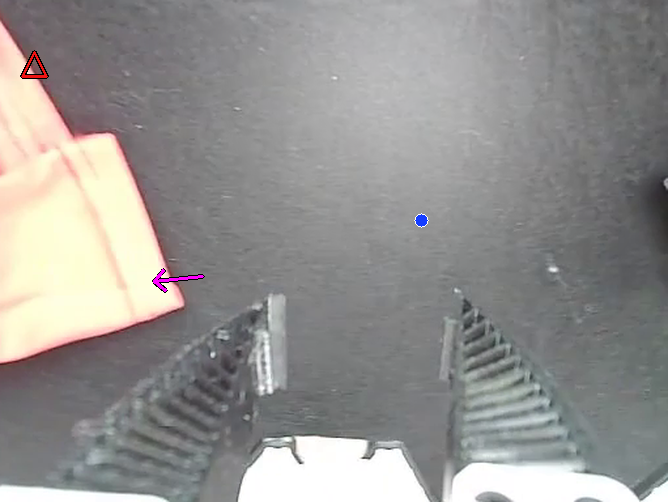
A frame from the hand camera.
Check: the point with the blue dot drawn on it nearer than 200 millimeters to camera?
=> no
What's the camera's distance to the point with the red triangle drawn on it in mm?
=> Depth: 220 millimeters.
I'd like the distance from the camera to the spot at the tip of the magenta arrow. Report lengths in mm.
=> I'd say 241 millimeters.
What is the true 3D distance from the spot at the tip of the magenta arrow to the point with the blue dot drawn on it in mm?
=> approx 112 millimeters
